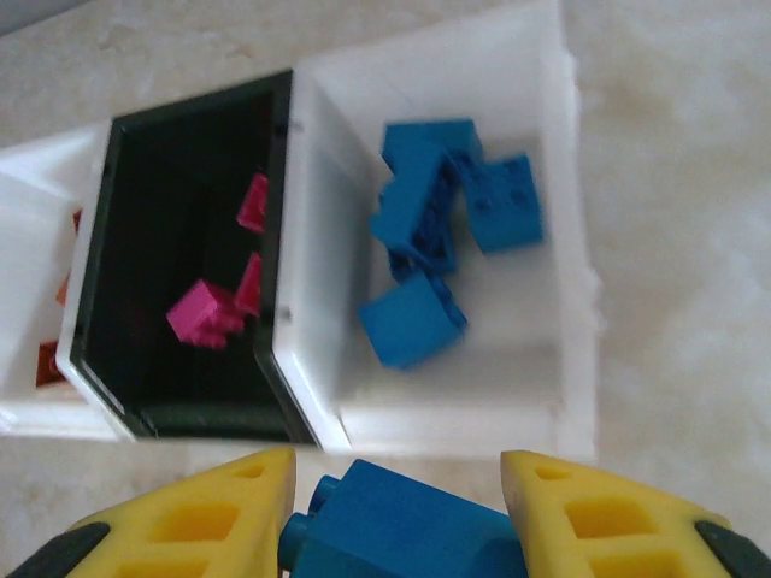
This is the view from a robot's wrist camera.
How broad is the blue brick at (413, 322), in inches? 1.7
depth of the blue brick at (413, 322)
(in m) 0.221
